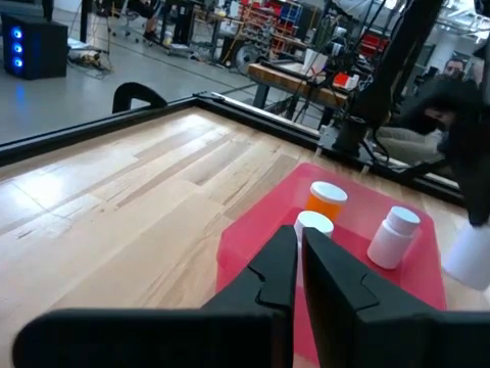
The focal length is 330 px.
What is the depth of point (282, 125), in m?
0.783
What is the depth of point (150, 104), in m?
0.639
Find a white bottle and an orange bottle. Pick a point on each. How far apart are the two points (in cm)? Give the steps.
White bottle: pixel (393, 234), depth ≈ 38.6 cm
Orange bottle: pixel (328, 194), depth ≈ 38.7 cm
Offset in the image plane ≈ 9.0 cm
Depth offset = 38.7 − 38.6 = 0.1 cm
Straight-line distance = √(offset in the image plane² + depth offset²) = √(9.0² + 0.1²) = 9.0 cm
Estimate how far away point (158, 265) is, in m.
0.310
